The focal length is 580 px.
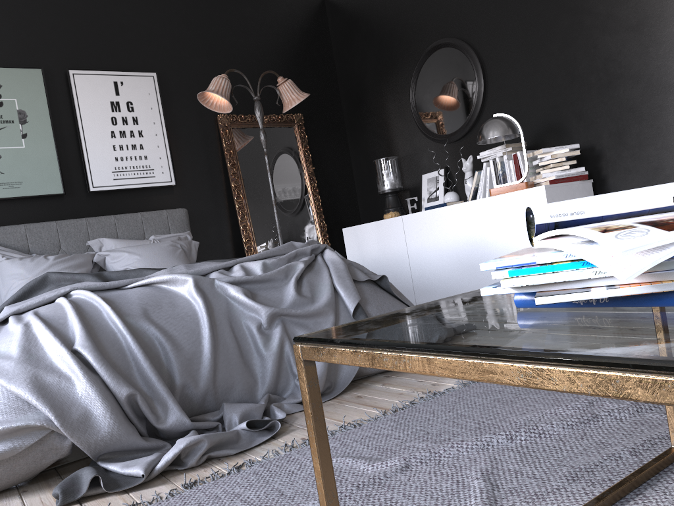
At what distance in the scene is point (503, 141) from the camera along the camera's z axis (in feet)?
14.5

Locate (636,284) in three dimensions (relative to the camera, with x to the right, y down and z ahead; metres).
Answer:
(0.32, 0.02, 0.63)

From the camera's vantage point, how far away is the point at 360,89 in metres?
6.35

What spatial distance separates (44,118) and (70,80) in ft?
1.35

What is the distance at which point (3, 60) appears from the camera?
477 cm

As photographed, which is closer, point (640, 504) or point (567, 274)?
point (567, 274)

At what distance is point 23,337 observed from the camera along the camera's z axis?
2355 millimetres

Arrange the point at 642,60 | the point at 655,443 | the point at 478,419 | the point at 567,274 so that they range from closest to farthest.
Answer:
the point at 567,274
the point at 655,443
the point at 478,419
the point at 642,60

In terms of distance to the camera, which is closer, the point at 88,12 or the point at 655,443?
the point at 655,443

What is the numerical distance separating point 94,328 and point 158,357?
11.5 inches

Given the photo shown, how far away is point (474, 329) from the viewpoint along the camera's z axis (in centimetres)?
72

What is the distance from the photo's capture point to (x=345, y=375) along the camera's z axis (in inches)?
114

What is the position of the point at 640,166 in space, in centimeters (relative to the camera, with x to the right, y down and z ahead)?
(209, -68, 402)

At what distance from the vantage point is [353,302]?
9.82ft

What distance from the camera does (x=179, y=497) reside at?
1830 millimetres

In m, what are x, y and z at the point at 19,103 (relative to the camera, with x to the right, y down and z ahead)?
(-2.60, -1.32, 4.77)

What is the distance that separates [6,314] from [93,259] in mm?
2046

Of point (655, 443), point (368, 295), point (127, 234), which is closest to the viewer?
point (655, 443)

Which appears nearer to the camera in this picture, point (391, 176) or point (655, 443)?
point (655, 443)

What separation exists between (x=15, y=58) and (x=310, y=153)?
2870 mm

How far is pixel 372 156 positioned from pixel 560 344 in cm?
593

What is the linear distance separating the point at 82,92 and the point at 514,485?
4.88 m

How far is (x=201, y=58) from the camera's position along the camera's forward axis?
5737 mm
